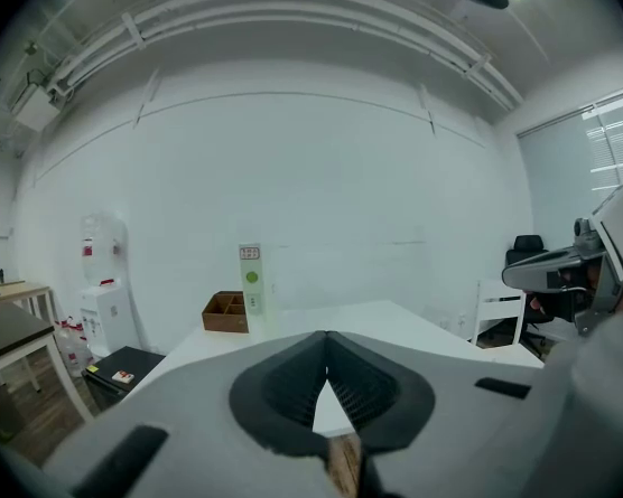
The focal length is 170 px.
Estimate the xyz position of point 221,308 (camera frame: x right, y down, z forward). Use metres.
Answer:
(-0.403, 0.263, 0.689)

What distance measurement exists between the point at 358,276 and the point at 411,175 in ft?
2.779

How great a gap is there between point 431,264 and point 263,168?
1344 millimetres

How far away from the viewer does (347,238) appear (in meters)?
1.016

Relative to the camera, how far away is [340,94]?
3.259ft

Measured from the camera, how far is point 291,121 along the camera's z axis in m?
0.962

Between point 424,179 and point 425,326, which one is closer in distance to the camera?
point 425,326

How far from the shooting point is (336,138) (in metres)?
0.997

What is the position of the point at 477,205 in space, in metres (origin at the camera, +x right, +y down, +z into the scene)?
(1.562, -0.421, 1.152)

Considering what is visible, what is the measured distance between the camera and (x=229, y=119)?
0.916 m

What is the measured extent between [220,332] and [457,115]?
2616 mm

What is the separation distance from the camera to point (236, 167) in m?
0.934

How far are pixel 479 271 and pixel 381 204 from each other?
123.4cm

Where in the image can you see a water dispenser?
(103, 290)

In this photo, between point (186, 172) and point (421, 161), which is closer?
point (186, 172)

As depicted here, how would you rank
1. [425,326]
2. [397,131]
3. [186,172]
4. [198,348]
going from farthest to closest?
[397,131] → [186,172] → [425,326] → [198,348]

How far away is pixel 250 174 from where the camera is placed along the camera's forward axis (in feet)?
3.100

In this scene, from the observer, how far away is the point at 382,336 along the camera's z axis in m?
0.495
